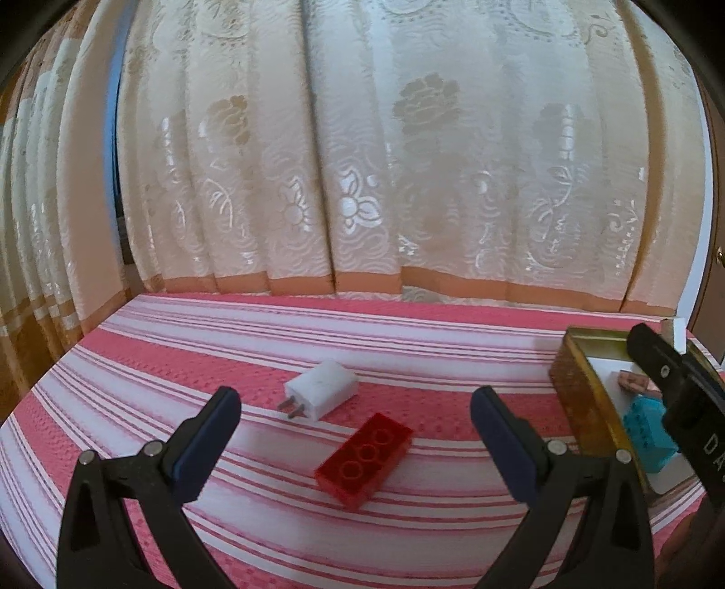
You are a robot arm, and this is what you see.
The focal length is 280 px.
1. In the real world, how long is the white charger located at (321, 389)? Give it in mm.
59
